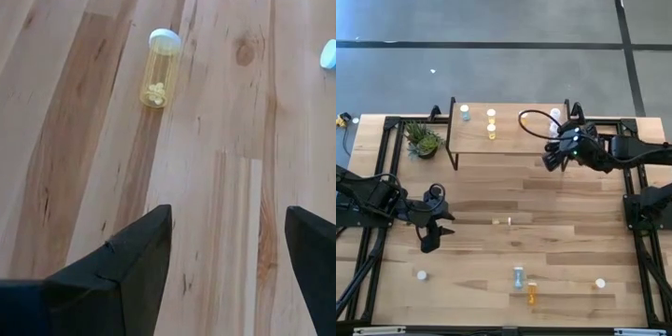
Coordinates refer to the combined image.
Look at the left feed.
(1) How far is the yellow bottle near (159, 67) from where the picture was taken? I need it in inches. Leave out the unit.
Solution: 10.6
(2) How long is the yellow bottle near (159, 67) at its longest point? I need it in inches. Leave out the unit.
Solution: 2.5
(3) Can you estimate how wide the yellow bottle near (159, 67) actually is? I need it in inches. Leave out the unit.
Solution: 1.1
